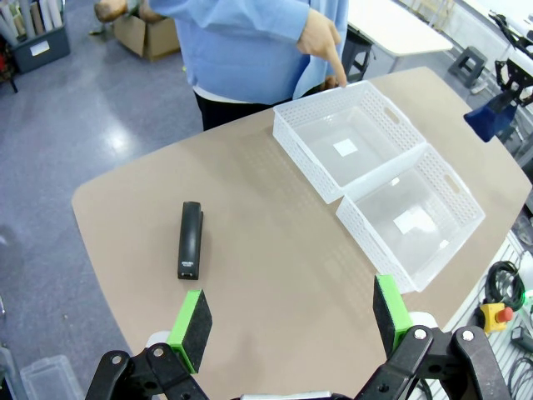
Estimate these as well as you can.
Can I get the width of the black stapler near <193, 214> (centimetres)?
3.0 centimetres wide.
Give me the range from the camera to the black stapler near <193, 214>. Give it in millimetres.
452 millimetres.
